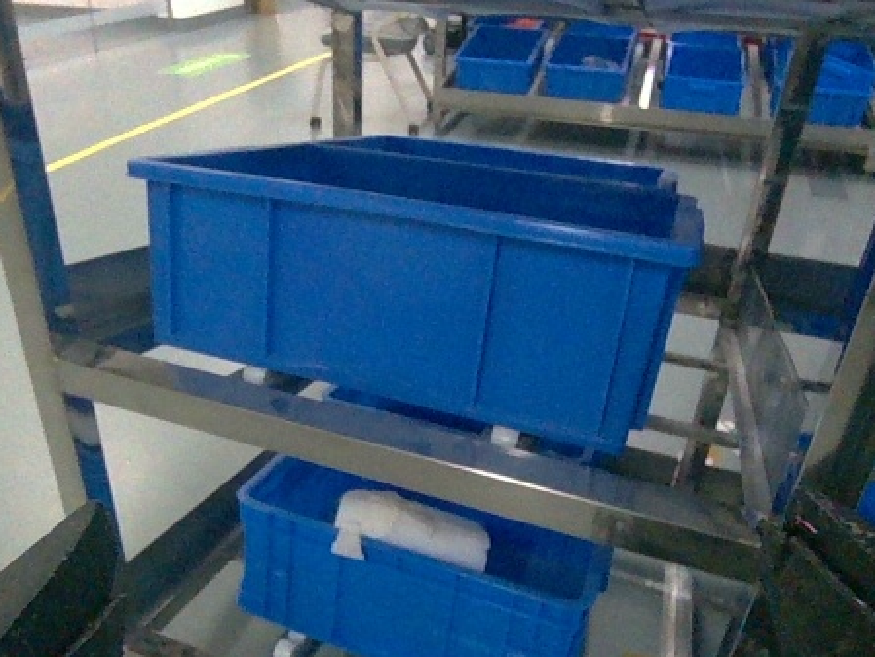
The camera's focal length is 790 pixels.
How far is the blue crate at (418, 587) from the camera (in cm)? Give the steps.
Physical size ≈ 39.7 cm
Endpoints: (247, 535), (582, 637)
Size in pixels = sqrt((582 - 247)^2 + (637 - 535)^2) = 350 px
Depth = focal length * physical size / size in pixels = 790 * 39.7 / 350 = 89.6 cm
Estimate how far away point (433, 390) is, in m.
0.650
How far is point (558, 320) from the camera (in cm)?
59.0
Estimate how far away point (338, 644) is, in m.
0.938
